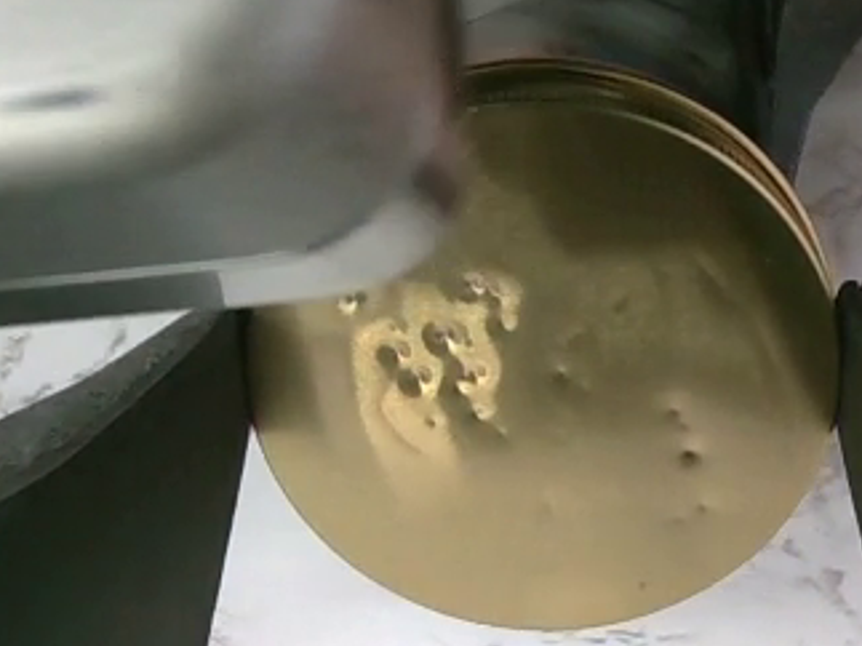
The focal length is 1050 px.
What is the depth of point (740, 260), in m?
0.14
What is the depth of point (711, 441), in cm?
14.3
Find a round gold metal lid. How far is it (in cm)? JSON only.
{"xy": [548, 431], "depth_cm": 14.2}
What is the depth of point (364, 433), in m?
0.14
